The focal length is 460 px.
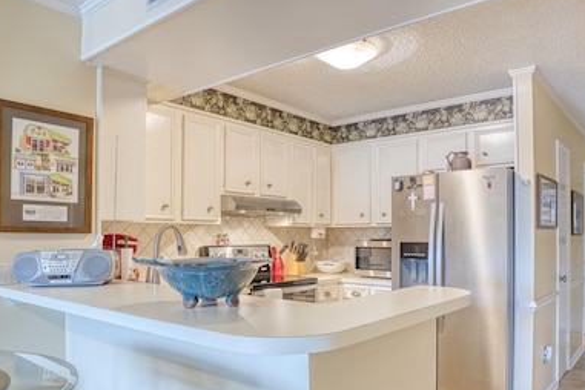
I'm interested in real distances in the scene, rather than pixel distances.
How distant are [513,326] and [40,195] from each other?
9.94ft

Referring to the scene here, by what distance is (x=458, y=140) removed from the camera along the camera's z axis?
4063 mm

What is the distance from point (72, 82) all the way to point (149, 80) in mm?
410

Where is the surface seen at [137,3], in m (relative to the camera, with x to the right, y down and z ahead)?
(-0.67, -0.83, 2.20)

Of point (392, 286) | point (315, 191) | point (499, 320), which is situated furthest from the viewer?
point (315, 191)

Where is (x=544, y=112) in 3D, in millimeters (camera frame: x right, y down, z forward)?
(1922, -620, 3450)

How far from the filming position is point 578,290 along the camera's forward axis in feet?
14.8

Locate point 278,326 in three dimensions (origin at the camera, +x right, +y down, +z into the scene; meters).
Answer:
(-0.03, 0.35, 1.21)

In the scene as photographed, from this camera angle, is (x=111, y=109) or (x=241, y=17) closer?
(x=241, y=17)

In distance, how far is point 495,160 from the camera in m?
3.85

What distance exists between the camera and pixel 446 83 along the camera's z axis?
12.2 ft

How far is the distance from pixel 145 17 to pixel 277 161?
2.26 metres

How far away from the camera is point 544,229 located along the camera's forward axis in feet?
10.9

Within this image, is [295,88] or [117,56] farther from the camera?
[295,88]

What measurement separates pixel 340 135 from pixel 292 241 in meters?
1.27

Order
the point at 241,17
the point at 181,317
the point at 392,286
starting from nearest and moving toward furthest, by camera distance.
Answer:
the point at 181,317 < the point at 241,17 < the point at 392,286

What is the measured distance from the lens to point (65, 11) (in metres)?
2.52

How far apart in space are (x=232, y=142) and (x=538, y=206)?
2410mm

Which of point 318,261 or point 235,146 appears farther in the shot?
point 318,261

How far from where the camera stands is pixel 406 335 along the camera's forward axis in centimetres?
168

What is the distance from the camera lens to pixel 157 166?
3.38 metres

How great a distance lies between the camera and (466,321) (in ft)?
10.6

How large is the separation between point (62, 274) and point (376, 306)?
1472mm
